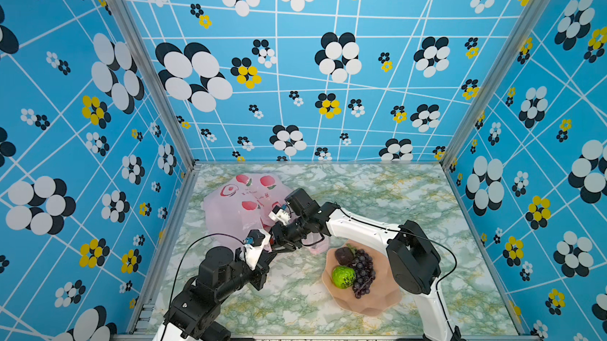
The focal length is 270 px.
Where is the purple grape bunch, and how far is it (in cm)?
(364, 281), 83.0 cm
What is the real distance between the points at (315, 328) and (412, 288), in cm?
37.8
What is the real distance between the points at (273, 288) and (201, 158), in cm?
71.8
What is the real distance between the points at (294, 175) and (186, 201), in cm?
47.1
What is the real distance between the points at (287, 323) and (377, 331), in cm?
27.0
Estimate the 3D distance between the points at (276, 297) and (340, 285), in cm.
20.8
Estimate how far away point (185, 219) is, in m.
1.045
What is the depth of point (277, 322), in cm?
80.9
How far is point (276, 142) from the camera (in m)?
1.190
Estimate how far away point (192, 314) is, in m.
0.516
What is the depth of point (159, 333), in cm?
49.6
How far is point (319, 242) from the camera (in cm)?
75.4
